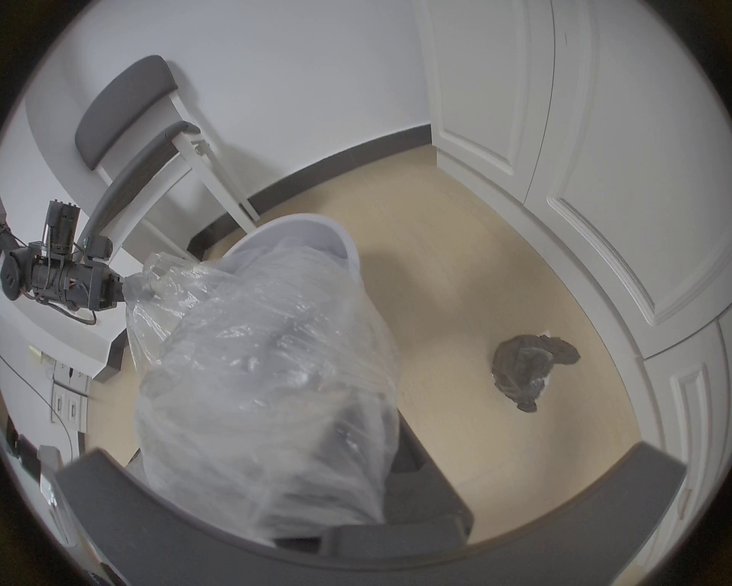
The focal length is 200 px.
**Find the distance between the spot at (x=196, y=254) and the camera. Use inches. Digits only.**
28.2

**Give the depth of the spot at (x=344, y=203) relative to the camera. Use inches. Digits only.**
25.2

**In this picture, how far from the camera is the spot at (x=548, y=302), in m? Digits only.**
0.321

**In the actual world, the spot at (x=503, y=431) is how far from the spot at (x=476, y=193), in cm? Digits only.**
59.9

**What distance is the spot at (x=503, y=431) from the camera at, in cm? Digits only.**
24.4

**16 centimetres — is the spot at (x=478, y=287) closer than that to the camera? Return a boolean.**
False

